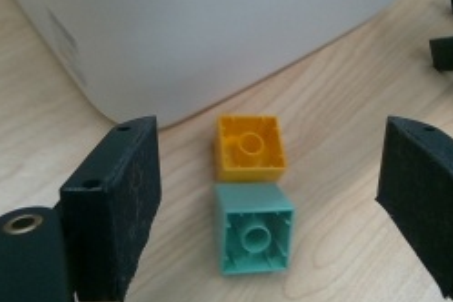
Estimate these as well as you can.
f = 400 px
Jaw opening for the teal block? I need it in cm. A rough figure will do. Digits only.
3
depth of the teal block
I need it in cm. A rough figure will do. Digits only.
17
